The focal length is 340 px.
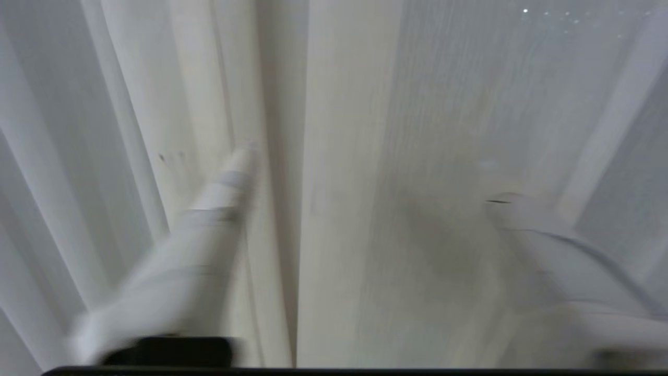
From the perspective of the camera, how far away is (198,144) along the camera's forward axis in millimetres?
331

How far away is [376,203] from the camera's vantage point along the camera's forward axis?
13.63 inches

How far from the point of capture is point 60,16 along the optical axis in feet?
0.954

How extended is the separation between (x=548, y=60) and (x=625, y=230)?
203 mm

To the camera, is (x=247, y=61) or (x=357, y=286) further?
(x=357, y=286)

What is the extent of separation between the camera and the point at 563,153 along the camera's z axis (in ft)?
0.984

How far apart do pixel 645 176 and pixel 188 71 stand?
0.430 meters

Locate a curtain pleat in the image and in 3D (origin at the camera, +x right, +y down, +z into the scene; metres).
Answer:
[344, 156], at (0.010, -0.036, 0.323)

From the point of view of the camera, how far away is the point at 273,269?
0.412 m

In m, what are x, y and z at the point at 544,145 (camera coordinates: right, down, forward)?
(0.189, -0.043, 0.298)

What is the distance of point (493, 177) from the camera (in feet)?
1.045

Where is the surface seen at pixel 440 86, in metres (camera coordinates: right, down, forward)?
(0.090, -0.091, 0.284)

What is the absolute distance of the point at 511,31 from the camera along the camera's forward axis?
0.266 m

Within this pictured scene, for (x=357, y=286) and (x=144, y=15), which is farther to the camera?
(x=357, y=286)

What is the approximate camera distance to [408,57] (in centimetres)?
27.4

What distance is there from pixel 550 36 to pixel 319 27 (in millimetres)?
184

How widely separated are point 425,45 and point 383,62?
1.40 inches

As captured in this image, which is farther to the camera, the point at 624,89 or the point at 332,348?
the point at 332,348
